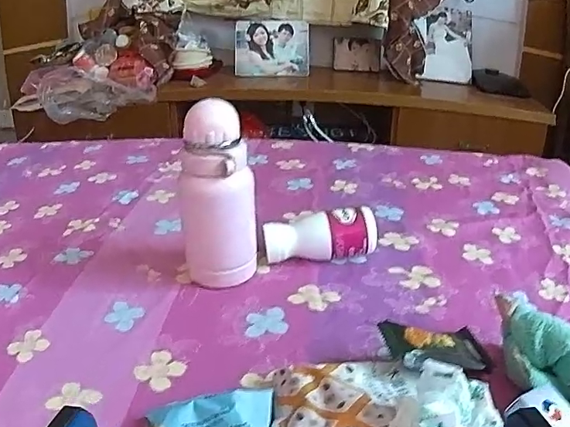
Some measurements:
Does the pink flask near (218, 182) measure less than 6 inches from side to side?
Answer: Yes
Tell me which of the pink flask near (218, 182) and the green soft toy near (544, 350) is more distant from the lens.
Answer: The pink flask
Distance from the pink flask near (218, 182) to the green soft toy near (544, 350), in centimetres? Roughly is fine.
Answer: 29 centimetres
